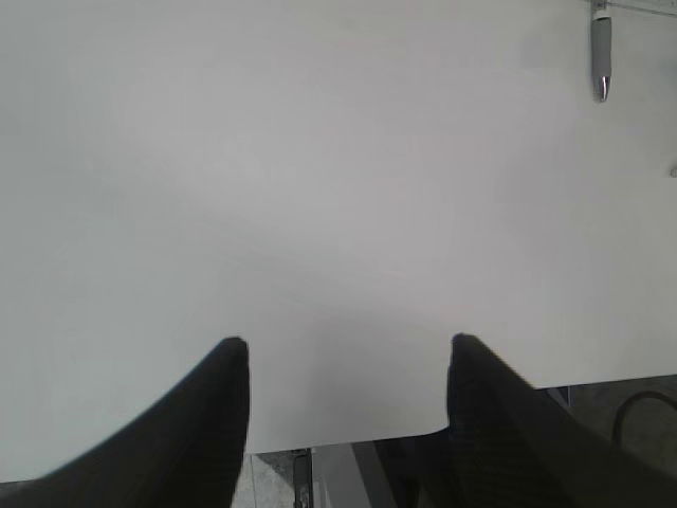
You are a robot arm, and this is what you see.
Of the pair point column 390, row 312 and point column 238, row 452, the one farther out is point column 390, row 312.
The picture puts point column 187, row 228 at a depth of 343 mm.
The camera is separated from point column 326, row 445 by 371 mm.
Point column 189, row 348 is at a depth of 348 mm.
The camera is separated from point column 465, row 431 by 106 mm.
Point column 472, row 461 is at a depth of 102 mm.
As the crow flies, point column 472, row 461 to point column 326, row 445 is 290 mm.
